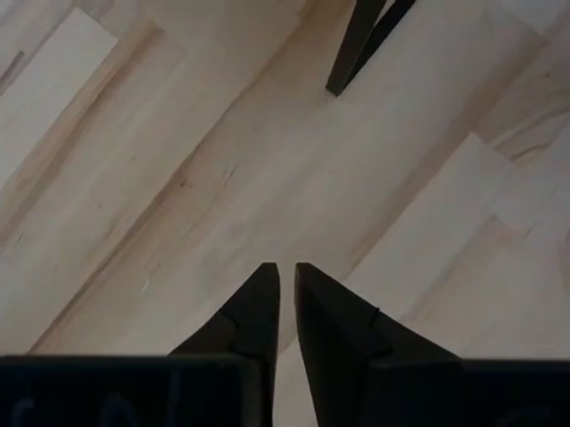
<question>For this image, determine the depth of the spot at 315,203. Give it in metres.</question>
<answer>About 0.274 metres</answer>
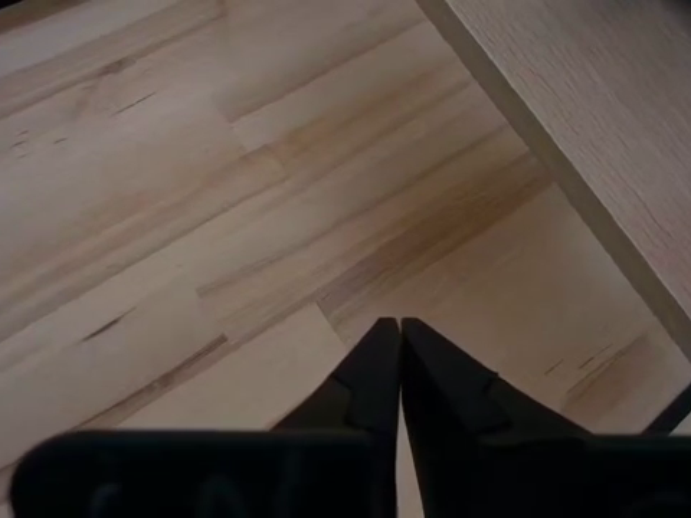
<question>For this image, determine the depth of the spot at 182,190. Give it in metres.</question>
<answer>About 0.275 metres</answer>
